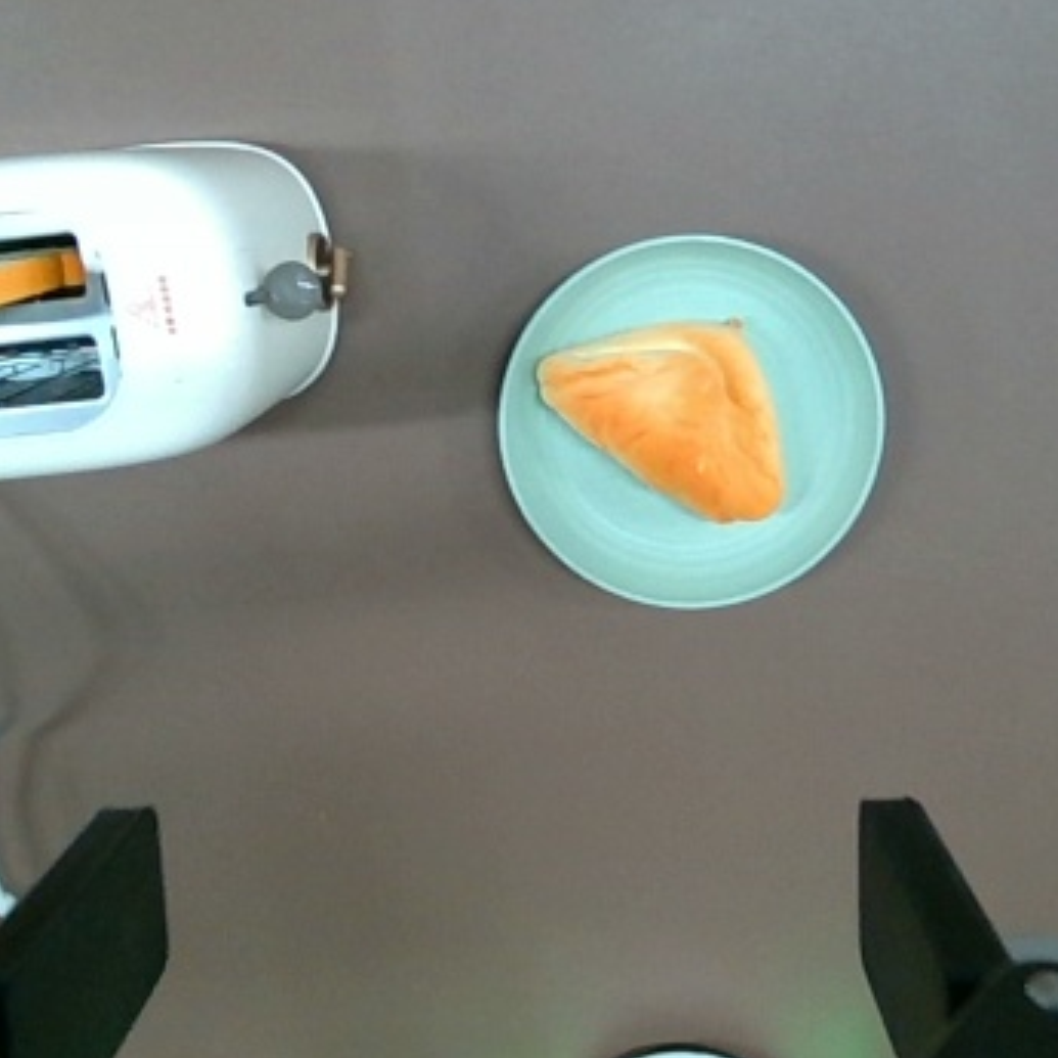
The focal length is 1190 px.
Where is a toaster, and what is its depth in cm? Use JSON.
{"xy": [176, 314], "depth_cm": 46.5}
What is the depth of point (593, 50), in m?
0.60
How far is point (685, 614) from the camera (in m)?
0.66
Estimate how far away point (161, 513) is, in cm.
65.2
